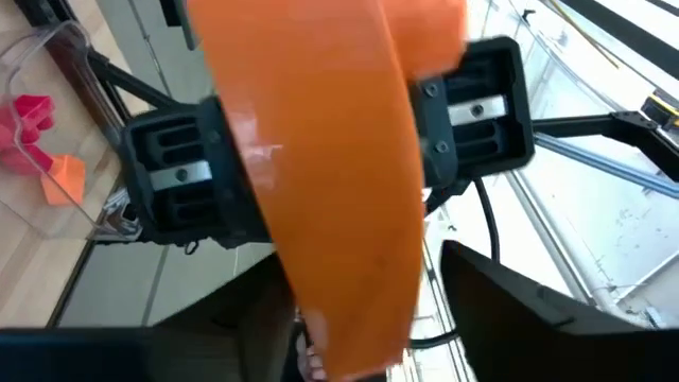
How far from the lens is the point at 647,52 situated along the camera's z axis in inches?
47.05

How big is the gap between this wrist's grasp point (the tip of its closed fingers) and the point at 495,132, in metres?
0.095

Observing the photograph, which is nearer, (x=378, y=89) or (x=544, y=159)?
(x=378, y=89)

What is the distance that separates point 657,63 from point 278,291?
160.7 centimetres

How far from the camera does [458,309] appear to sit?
92 mm

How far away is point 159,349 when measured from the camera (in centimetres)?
3.7

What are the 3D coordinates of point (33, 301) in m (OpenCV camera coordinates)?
(-0.391, 0.136, 0.430)

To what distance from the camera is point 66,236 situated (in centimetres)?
49.2

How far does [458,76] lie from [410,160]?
107 mm

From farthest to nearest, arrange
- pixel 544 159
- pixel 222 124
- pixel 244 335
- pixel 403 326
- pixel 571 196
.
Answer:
pixel 544 159
pixel 571 196
pixel 222 124
pixel 403 326
pixel 244 335

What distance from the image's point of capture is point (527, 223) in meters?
2.998

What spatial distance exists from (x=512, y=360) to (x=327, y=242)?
0.045 metres

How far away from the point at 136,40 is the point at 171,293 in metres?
1.781

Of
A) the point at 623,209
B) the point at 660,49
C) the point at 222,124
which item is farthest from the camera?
the point at 623,209

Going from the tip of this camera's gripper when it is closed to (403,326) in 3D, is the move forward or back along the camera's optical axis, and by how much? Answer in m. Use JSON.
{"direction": "back", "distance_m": 0.021}

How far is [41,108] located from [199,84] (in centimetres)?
339.4

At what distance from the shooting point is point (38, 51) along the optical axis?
1.541 ft

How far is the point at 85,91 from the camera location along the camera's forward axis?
0.543 m

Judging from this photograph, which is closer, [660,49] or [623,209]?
[660,49]

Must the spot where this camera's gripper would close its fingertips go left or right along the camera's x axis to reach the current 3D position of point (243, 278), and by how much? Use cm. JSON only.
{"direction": "left", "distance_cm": 3.3}

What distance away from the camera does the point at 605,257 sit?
92.41 inches

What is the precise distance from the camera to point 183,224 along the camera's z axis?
0.164 m

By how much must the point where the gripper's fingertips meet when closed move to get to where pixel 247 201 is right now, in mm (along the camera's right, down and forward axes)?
(-50, -16, 35)

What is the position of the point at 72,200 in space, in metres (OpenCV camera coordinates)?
(-0.381, 0.008, 0.481)

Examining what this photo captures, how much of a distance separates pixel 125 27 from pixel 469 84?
8.906 feet

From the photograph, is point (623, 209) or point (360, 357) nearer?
point (360, 357)

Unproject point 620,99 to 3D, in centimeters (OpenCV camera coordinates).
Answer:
(179.0, -61.2, 219.0)
